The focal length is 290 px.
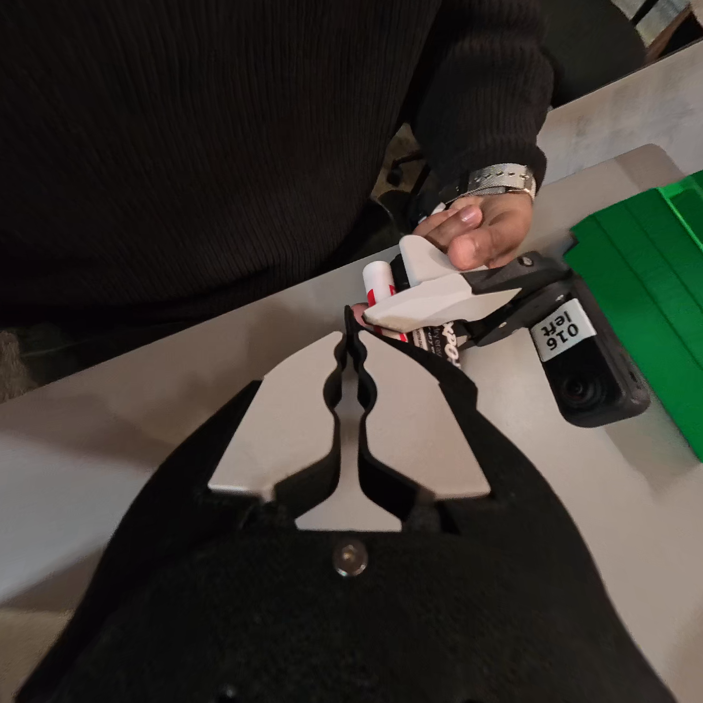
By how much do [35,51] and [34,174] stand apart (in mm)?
53

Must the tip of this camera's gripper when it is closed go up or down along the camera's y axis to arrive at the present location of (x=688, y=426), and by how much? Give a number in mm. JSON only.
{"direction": "down", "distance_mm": 85}

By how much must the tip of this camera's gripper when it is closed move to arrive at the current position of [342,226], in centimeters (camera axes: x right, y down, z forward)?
(-0.9, -11.6, 14.5)

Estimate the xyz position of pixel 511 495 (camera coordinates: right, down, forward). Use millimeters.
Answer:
(35, 32, 65)

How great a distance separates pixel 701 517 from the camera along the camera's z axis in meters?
0.293

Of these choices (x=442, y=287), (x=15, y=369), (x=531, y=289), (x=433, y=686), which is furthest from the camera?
(x=15, y=369)

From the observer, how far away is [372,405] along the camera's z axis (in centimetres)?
8.9

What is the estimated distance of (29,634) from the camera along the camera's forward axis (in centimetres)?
16.7

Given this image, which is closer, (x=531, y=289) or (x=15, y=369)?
(x=531, y=289)

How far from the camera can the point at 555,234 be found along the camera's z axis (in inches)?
14.14

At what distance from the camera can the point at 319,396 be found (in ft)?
0.296

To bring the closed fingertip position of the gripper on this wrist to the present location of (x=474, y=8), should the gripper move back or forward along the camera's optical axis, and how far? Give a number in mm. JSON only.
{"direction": "forward", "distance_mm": 94}

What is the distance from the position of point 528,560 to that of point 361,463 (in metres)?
0.038

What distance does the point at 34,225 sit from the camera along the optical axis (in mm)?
162

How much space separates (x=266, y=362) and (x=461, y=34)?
1.053 feet

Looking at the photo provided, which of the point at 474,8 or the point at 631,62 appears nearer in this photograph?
the point at 474,8

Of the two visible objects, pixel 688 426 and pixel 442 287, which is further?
pixel 688 426

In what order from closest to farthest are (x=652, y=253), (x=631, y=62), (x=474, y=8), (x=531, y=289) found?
(x=531, y=289), (x=474, y=8), (x=652, y=253), (x=631, y=62)

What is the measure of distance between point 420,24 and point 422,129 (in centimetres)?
9.5

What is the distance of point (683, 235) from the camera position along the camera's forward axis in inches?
9.81

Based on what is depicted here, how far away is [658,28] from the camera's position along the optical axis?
1.976 metres

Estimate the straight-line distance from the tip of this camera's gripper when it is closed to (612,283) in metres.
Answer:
0.331

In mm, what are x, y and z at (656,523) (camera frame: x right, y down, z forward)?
(290, 163, 280)

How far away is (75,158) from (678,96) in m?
0.807

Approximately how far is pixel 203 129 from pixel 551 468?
0.369 m

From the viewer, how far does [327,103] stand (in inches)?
7.98

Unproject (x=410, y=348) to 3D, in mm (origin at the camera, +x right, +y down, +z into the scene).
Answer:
(31, -2, 155)
